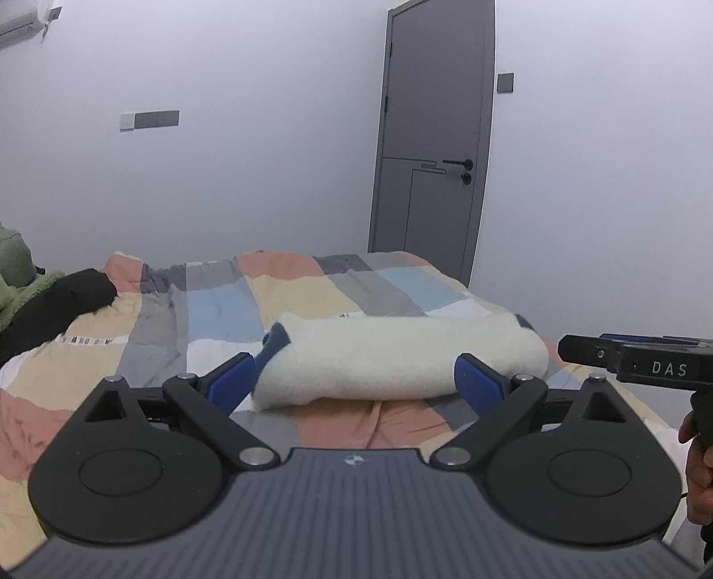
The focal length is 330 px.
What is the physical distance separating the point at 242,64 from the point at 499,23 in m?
1.404

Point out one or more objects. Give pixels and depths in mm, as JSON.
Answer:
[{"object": "folded cream fleece garment", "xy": [401, 361], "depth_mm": 479}, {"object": "grey door", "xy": [435, 147], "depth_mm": 1670}, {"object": "patchwork bed", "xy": [223, 307], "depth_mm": 737}]

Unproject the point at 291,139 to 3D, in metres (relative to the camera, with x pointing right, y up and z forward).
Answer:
(-0.393, 0.860, 1.885)

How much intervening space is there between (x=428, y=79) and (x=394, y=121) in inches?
16.35

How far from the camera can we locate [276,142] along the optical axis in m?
1.851

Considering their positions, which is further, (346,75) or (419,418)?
(346,75)

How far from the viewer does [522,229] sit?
4.078 ft

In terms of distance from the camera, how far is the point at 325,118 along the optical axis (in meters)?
1.934

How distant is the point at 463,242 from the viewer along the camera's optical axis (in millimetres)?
1577

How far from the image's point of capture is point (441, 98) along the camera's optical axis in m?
1.566

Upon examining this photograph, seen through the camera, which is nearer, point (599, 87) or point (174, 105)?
point (599, 87)

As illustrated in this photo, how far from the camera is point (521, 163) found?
120.3 cm

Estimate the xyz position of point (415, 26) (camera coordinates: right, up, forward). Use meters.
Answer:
(0.367, 1.581, 1.611)

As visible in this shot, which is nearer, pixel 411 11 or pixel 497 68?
pixel 497 68

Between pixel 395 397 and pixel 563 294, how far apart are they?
95.8 centimetres

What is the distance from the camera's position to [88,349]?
1.654 ft

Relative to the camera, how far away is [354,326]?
52.8 cm

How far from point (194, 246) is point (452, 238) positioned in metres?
1.455
